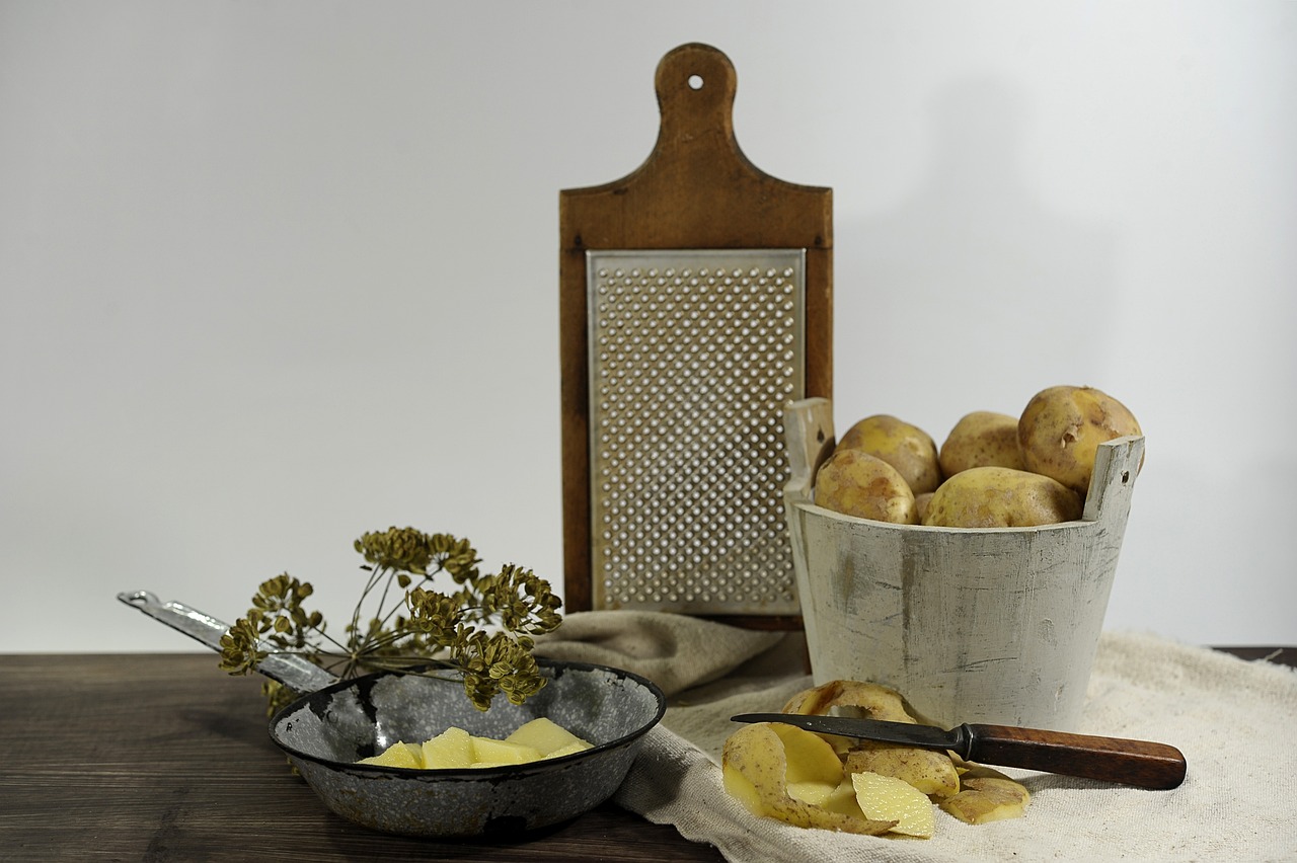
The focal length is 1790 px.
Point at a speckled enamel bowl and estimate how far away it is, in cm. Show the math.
Position in the image: (480, 788)
Edge pixels: (290, 757), (659, 718)
Size in the image = √((659 - 290)² + (757 - 718)²) = 371 px
Physical size ≈ 17.0 cm
Depth = focal length · physical size / size in the image = 1790 · 17.0 / 371 = 82.0 cm
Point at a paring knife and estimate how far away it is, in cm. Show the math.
Position in the image: (1012, 748)
Edge pixels: (732, 717), (1184, 767)
Size in the image = √((1184 - 732)² + (767 - 717)²) = 455 px
Physical size ≈ 21.0 cm
Depth = focal length · physical size / size in the image = 1790 · 21.0 / 455 = 82.6 cm
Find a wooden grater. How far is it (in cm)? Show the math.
Position in the image: (689, 365)
Edge pixels: (673, 608), (709, 48)
Size in the image = √((709 - 673)² + (608 - 48)²) = 561 px
Physical size ≈ 33.5 cm
Depth = focal length · physical size / size in the image = 1790 · 33.5 / 561 = 106.9 cm
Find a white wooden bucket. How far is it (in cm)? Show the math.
Position in the image: (958, 595)
Edge pixels: (794, 559), (1102, 623)
Size in the image = √((1102 - 794)² + (623 - 559)²) = 315 px
Physical size ≈ 15.3 cm
Depth = focal length · physical size / size in the image = 1790 · 15.3 / 315 = 86.9 cm
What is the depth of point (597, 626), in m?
1.012
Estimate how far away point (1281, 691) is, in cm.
99.2
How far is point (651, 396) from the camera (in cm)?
106.9
